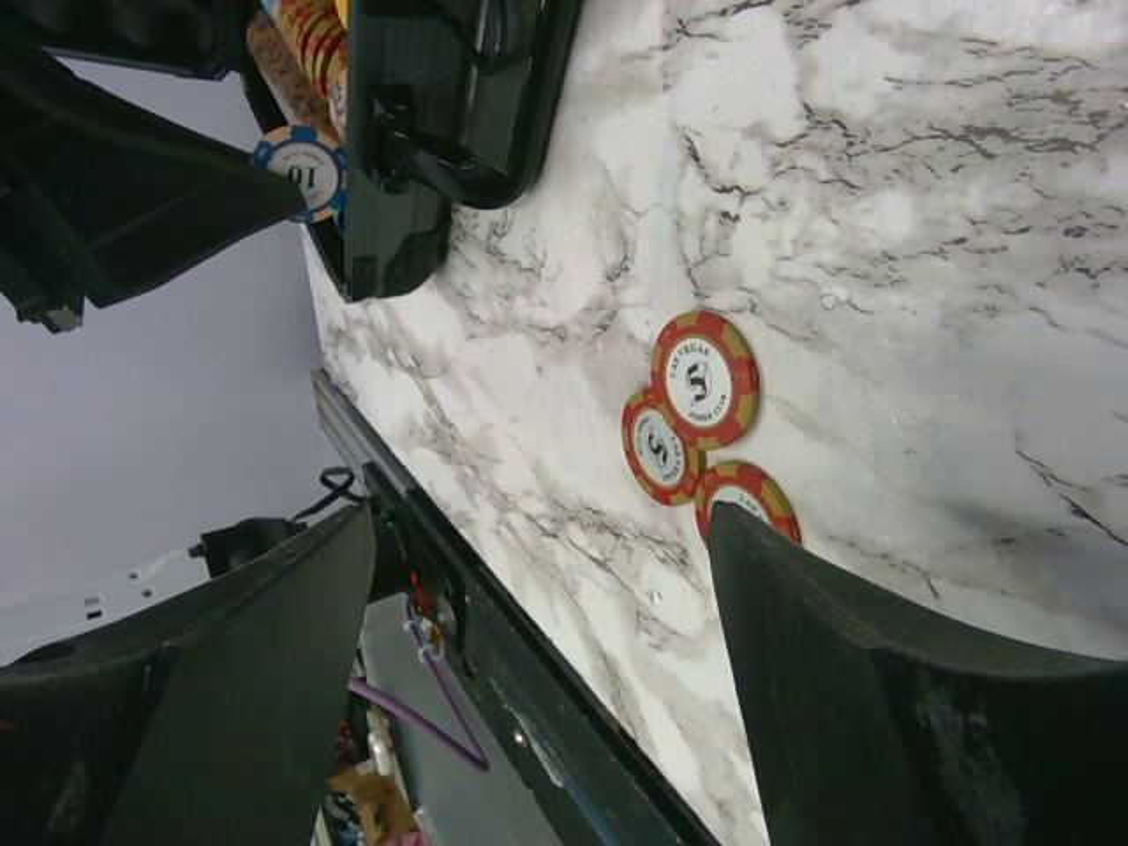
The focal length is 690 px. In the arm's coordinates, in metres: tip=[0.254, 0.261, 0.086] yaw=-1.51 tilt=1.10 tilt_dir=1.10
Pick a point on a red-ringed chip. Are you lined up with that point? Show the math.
Red-ringed chip: at (702, 362)
Spot straight below the gripper: (781, 444)
Gap right in the image: about -0.027 m
Gap up in the image: about 0.016 m
Image right, in the arm's axes = (cos(yaw), sin(yaw)) = (cos(-1.51), sin(-1.51)) = (0.061, -0.998)
Image up, in the arm's axes = (-sin(yaw), cos(yaw)) = (0.998, 0.061)
Move = gap right * image right + gap up * image up = -0.027 * (0.061, -0.998) + 0.016 * (0.998, 0.061) = (0.014, 0.028) m
New position = tip + move = (0.254, 0.261) + (0.014, 0.028) = (0.268, 0.289) m
Length of the move = sqrt(0.014^2 + 0.028^2) = 0.031 m
Lined up (within 0.02 m)? 0.031 >= 0.02, so no
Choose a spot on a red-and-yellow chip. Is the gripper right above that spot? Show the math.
Red-and-yellow chip: at (737, 483)
Spot straight below the gripper: (781, 444)
Gap right in the image: about -0.012 m
Gap up in the image: about -0.016 m
Image right, in the arm's axes = (cos(yaw), sin(yaw)) = (cos(-1.51), sin(-1.51)) = (0.061, -0.998)
Image up, in the arm's axes = (-sin(yaw), cos(yaw)) = (0.998, 0.061)
Move = gap right * image right + gap up * image up = -0.012 * (0.061, -0.998) + (-0.016) * (0.998, 0.061) = (-0.017, 0.011) m
New position = tip + move = (0.254, 0.261) + (-0.017, 0.011) = (0.237, 0.272) m
Length of the move = sqrt((-0.017)^2 + 0.011^2) = 0.02025 m
Lined up (within 0.02 m)? 0.02025 >= 0.02, so no
